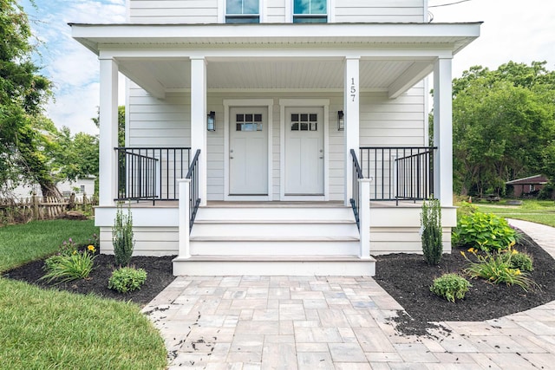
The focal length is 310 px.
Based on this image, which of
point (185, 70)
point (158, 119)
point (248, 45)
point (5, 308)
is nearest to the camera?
point (5, 308)

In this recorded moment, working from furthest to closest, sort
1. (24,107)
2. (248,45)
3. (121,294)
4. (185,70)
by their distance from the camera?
1. (24,107)
2. (185,70)
3. (248,45)
4. (121,294)

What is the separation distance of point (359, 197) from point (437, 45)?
2436 millimetres

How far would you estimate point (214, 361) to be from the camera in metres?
1.85

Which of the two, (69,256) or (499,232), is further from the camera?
(499,232)

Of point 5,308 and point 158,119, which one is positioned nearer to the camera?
point 5,308

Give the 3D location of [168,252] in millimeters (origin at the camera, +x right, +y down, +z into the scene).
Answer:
(-1544, 960, 4465)

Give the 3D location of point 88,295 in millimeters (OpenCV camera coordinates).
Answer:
(-1727, 1008, 2881)

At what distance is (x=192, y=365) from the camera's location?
182 cm

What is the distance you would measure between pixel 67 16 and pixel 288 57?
385 inches

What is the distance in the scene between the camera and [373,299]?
2.90 m

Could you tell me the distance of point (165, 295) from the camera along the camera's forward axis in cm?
301

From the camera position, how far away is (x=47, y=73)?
916cm

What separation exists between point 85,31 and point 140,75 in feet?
3.94

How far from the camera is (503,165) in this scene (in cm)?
2130

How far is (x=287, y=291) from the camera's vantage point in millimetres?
3119

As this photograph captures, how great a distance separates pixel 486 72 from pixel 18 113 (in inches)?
1171

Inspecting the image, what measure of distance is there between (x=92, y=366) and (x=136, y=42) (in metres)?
4.01

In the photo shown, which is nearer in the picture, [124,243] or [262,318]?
[262,318]

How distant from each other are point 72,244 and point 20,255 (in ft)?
2.33

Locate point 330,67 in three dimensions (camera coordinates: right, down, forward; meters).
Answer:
(0.86, -1.91, 5.10)

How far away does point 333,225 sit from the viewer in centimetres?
413

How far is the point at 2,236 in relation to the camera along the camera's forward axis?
5422 mm
